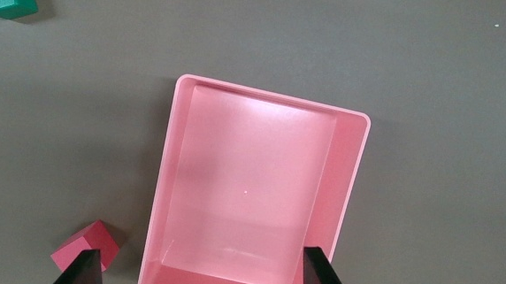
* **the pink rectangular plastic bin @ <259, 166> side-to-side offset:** 6.7 centimetres to the right
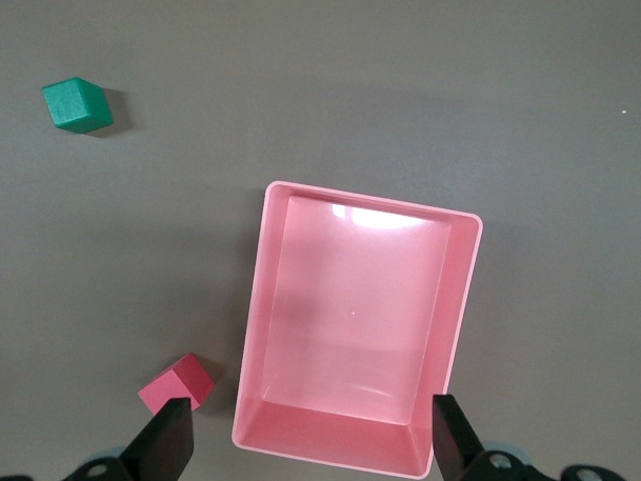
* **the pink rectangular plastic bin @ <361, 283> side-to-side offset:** 4.5 centimetres to the right
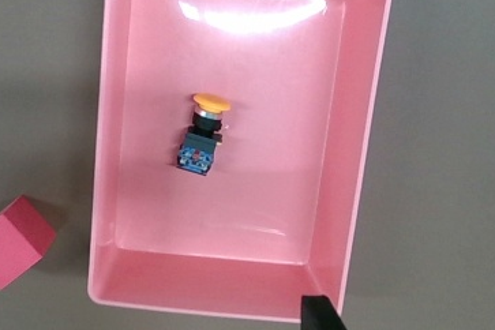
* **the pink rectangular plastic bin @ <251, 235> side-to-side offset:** 9.3 centimetres to the right
